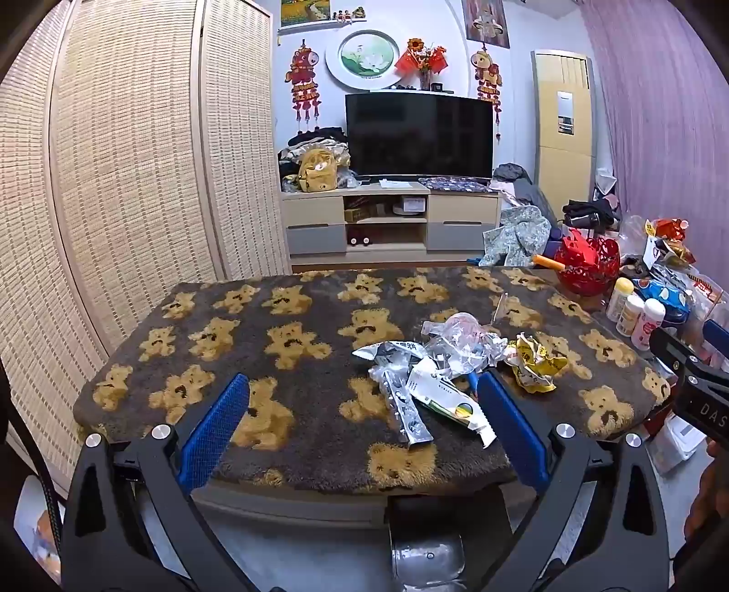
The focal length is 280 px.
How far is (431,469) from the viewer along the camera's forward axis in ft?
0.87

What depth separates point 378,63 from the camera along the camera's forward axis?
1581 millimetres

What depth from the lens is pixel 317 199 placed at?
160.3 centimetres

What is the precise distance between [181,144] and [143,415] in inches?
27.85

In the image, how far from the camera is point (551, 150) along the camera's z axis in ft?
4.91

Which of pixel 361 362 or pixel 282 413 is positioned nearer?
pixel 282 413

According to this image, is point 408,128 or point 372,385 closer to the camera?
point 372,385

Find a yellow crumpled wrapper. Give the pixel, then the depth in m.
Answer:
(536, 362), 0.319 m

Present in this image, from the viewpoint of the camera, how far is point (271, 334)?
0.50 meters

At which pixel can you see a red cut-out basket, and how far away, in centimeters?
(588, 267), 51.1 centimeters

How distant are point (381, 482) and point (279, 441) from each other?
0.441 feet

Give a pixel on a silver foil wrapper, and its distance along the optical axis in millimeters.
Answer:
(403, 410), 318 millimeters

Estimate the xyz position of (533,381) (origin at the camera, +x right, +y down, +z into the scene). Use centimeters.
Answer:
(23.7, 12.5, 33.0)

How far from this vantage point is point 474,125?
1.67 meters

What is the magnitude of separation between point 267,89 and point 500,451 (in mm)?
1373

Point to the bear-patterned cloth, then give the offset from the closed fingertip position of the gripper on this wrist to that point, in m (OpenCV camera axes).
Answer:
(292, 319), offset (-0.144, 0.018, 0.413)

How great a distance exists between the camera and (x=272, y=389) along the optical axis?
380mm

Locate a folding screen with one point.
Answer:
[137, 160]

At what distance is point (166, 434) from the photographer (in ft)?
0.20

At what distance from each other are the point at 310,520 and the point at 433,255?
160.1cm

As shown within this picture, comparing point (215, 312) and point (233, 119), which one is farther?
point (233, 119)

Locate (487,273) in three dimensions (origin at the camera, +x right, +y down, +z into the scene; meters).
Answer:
(0.323, -0.050, 0.691)
